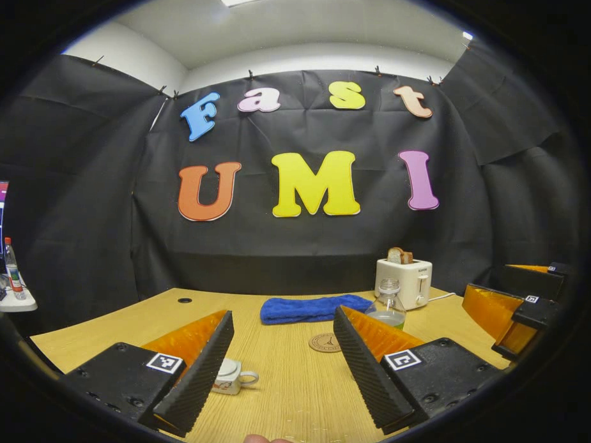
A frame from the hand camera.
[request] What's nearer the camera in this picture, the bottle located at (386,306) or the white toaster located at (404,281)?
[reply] bottle
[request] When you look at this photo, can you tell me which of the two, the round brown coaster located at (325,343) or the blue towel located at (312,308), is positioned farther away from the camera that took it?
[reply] blue towel
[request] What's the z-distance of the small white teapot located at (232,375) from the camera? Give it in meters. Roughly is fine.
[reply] 0.19
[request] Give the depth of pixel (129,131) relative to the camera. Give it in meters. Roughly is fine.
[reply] 0.75
